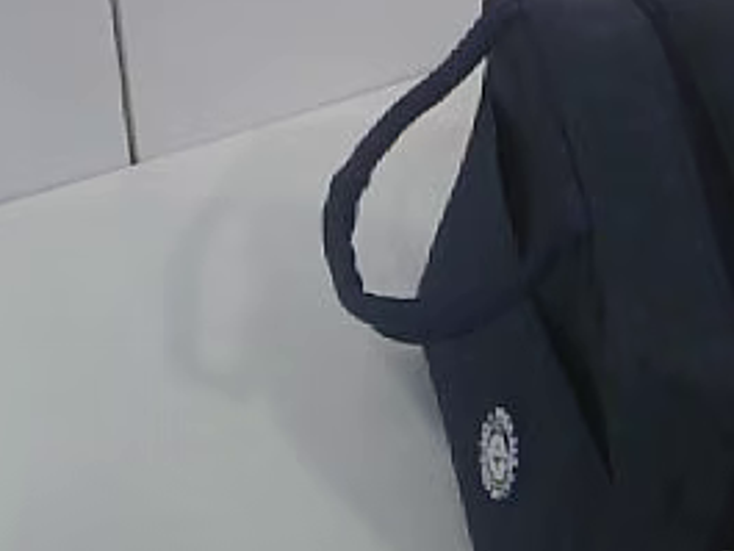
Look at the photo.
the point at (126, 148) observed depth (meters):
0.709
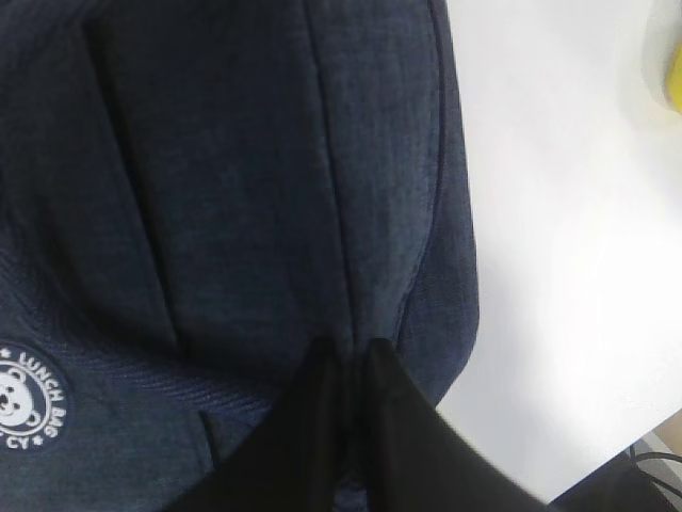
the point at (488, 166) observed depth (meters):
0.324
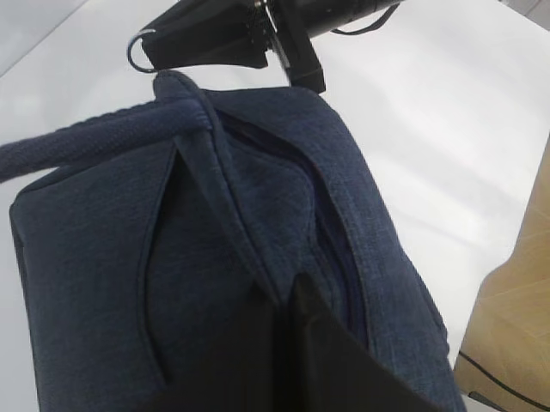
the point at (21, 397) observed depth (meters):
0.361
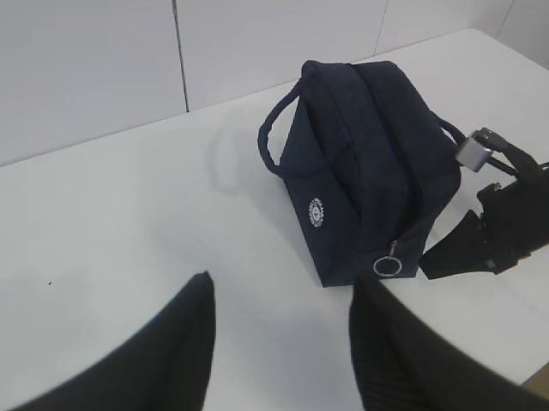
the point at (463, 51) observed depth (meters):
0.894
